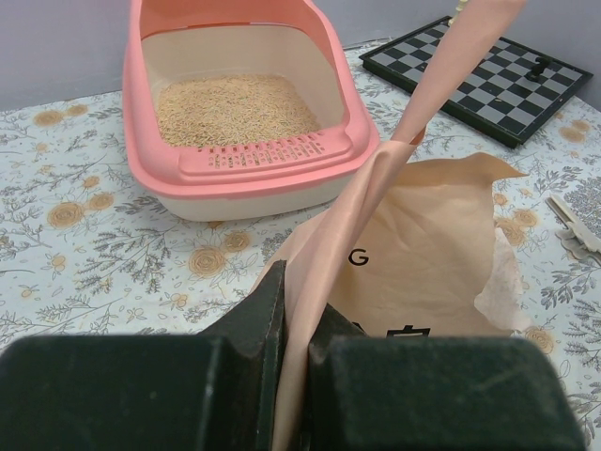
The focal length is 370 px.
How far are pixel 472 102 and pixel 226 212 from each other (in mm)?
454

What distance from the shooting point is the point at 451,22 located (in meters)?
0.783

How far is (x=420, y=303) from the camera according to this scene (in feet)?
0.475

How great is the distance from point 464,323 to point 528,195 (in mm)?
441

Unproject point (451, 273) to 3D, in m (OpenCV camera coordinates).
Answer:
(0.060, 0.017, 0.139)

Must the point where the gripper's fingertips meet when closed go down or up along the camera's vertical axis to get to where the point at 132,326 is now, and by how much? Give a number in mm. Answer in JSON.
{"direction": "down", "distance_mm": 76}

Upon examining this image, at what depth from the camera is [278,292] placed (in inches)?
4.14

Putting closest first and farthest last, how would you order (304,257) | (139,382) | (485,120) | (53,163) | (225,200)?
(139,382) → (304,257) → (225,200) → (53,163) → (485,120)

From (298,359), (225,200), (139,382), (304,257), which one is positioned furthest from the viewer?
(225,200)

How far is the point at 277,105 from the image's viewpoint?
0.568 m

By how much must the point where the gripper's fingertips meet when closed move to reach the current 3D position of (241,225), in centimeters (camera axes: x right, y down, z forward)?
(-5.9, -2.2, 28.5)

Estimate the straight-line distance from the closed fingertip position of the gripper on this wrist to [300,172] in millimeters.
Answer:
238

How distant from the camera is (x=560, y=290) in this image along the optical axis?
40.8 centimetres

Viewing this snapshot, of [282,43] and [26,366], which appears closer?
[26,366]

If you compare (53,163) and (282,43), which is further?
(282,43)

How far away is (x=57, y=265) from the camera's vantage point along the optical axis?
0.386 meters

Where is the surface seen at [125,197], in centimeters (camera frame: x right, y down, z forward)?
(-20.6, -3.8, 45.0)

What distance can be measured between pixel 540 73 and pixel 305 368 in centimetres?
79.0

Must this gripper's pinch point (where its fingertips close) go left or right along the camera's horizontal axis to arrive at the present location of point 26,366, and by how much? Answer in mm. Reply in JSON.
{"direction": "left", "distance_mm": 22}

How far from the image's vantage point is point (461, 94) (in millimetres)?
608

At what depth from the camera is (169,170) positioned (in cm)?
35.0

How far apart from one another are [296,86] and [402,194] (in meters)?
0.532

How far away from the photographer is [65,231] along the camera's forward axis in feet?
1.357

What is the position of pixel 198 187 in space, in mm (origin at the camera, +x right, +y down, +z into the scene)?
(-91, -40, 355)

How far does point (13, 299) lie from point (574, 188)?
70.4cm

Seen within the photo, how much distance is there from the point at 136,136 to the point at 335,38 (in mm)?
262

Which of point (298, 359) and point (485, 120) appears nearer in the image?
point (298, 359)
